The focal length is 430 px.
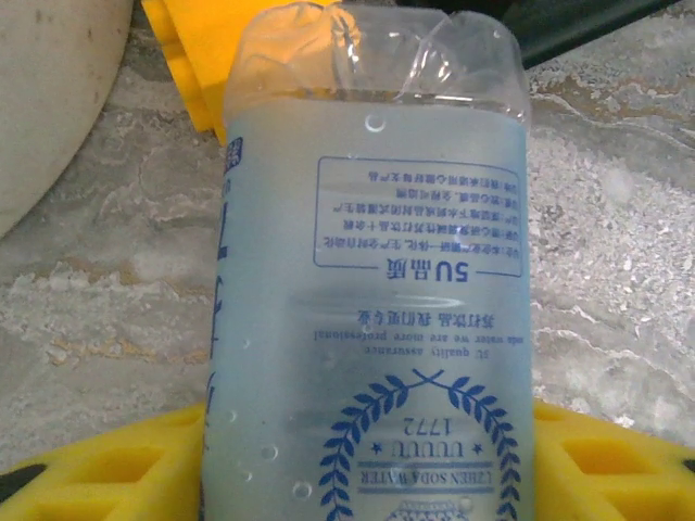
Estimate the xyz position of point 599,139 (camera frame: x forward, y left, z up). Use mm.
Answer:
(141, -83, 41)

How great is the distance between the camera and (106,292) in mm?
110

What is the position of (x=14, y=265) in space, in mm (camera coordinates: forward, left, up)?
(108, 86, -1)

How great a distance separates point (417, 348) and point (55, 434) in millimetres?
97

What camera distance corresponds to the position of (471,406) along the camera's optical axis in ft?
0.20

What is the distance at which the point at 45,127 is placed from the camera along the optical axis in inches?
3.67

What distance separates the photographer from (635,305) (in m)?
0.13

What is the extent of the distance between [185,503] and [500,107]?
8.3 cm

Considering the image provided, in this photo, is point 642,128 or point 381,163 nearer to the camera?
point 381,163

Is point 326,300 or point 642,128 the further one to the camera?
point 642,128

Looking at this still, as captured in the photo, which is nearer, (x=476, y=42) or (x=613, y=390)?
(x=476, y=42)

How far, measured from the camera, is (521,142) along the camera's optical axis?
7.3 cm

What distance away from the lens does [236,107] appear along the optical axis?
0.231 feet

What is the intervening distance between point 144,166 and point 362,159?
79 millimetres

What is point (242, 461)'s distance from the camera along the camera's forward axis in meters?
0.06

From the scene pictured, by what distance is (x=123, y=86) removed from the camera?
119mm

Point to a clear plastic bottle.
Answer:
(369, 282)

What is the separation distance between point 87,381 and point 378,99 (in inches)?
3.86
